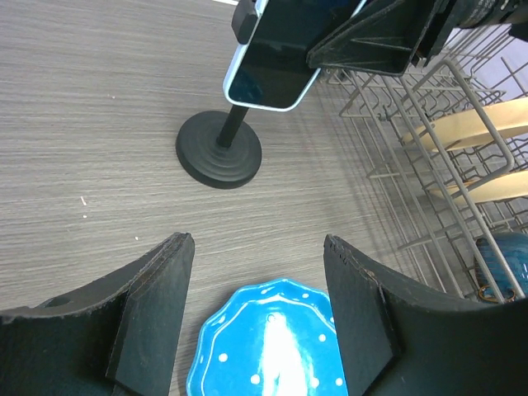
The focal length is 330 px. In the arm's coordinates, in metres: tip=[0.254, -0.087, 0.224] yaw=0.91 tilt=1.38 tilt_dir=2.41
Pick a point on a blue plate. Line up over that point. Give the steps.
Blue plate: pixel (268, 344)
Spot straight below the gripper: (182, 310)
Offset right in the image ≈ 0.090 m
Offset up in the image ≈ -0.030 m
Image right, in the arm's axes = (cos(yaw), sin(yaw)) = (cos(0.91), sin(0.91)) = (0.614, 0.790)
Image up, in the arm's axes = (-sin(yaw), cos(yaw)) = (-0.790, 0.614)
Move = offset right × image right + offset up × image up = 0.090 × (0.614, 0.790) + (-0.030) × (-0.790, 0.614) = (0.079, 0.053) m
New position = tip + move = (0.254, -0.087) + (0.079, 0.053) = (0.333, -0.034) m
Distance to move = √(0.079² + 0.053²) = 0.095 m
Already lined up (within 0.02 m)? 0.095 ≥ 0.02, so no
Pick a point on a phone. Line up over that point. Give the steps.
Phone: pixel (268, 77)
Spot straight below the gripper: (182, 310)
Offset right in the image ≈ 0.025 m
Offset up in the image ≈ 0.162 m
Image right, in the arm's axes = (cos(yaw), sin(yaw)) = (cos(0.91), sin(0.91)) = (0.614, 0.790)
Image up, in the arm's axes = (-sin(yaw), cos(yaw)) = (-0.790, 0.614)
Move = offset right × image right + offset up × image up = 0.025 × (0.614, 0.790) + 0.162 × (-0.790, 0.614) = (-0.113, 0.119) m
New position = tip + move = (0.254, -0.087) + (-0.113, 0.119) = (0.141, 0.032) m
Distance to move = √((-0.113)² + 0.119²) = 0.164 m
Already lined up (within 0.02 m)? 0.164 ≥ 0.02, so no
